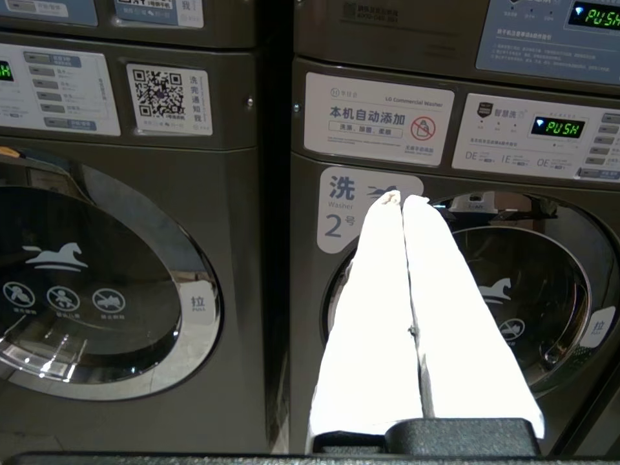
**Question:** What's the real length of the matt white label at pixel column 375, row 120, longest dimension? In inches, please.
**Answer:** Probably 7.6 inches.

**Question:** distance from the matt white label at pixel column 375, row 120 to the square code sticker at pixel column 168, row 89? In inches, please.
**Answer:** Estimated: 10.8 inches.

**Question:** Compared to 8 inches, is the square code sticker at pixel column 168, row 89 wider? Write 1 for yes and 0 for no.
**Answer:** 0

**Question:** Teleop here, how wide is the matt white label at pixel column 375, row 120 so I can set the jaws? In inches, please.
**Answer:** Roughly 4.0 inches.

